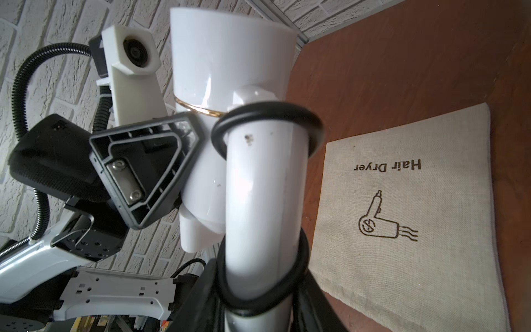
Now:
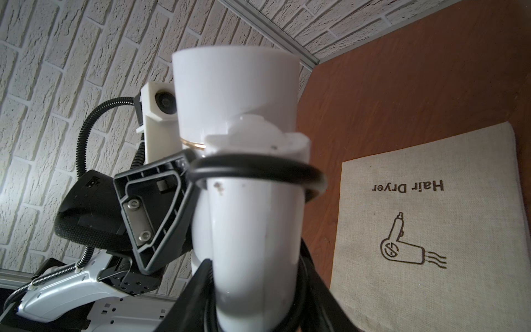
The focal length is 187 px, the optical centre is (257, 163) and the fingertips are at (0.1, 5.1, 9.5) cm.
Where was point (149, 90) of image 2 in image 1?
[115, 35]
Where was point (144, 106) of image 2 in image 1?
[108, 54]
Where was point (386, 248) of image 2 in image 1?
[363, 224]
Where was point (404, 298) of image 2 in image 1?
[377, 269]
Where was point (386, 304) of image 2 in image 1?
[361, 275]
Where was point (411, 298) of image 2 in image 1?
[384, 269]
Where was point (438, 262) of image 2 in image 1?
[411, 236]
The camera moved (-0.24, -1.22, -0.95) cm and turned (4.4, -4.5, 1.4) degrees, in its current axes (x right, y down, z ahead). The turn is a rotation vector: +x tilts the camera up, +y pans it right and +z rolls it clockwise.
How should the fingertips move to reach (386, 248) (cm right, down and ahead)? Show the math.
Match in image 1: (363, 224)
Lens distortion: small
Without the rotation = (363, 224) rotated by (-4.4, 4.5, -1.4) degrees = (389, 241)
Disparity in y = 241 - 248 = -7 px, too small to triangulate
Depth: about 26.4 cm
Right of the camera: about 18.3 cm
Down from the camera: about 11.2 cm
From the fingertips = (right, down, depth) - fingertips = (18.3, 11.2, 26.4) - (0.1, 5.1, 9.5) = (18.2, 6.1, 16.9) cm
Would the fingertips close on that exact spot? no
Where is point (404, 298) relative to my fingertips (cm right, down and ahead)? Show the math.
Match in image 1: (377, 269)
Lens distortion: small
Without the rotation = (377, 269) rotated by (-4.4, 4.5, -1.4) degrees = (409, 292)
Disparity in y = 292 - 298 = -6 px, too small to triangulate
Depth: about 22.9 cm
Right of the camera: about 18.1 cm
Down from the camera: about 15.5 cm
From the fingertips = (right, down, depth) - fingertips = (18.1, 15.5, 22.9) - (0.1, 5.1, 9.5) = (18.0, 10.4, 13.4) cm
Would the fingertips close on that exact spot? no
